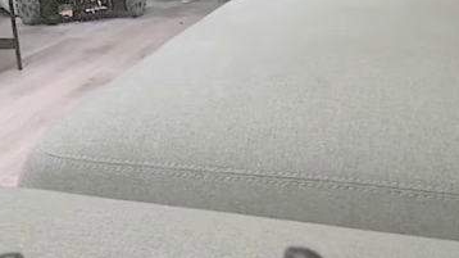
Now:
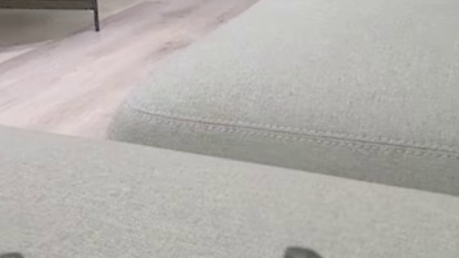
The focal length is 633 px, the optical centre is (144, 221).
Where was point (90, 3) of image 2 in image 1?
[11, 42]
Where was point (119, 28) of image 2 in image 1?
[42, 66]
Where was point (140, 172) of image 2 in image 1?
[41, 220]
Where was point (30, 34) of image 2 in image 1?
out of view
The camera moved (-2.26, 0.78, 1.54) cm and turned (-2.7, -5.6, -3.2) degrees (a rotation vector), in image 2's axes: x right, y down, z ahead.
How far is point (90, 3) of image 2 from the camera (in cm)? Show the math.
Match in image 1: (11, 42)
Lens distortion: small
Corrected for the turn = (11, 42) rotated by (2.7, 5.6, 3.2) degrees = (84, 7)
Disparity in x = 84 - 90 = -6 px, too small to triangulate
Depth by eye ≈ 233.0 cm
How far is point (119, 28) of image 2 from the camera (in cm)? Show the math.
Match in image 1: (42, 66)
Lens distortion: small
Corrected for the turn = (42, 66) rotated by (2.7, 5.6, 3.2) degrees = (113, 32)
Disparity in x = 113 - 119 = -6 px, too small to triangulate
Depth by eye ≈ 236.8 cm
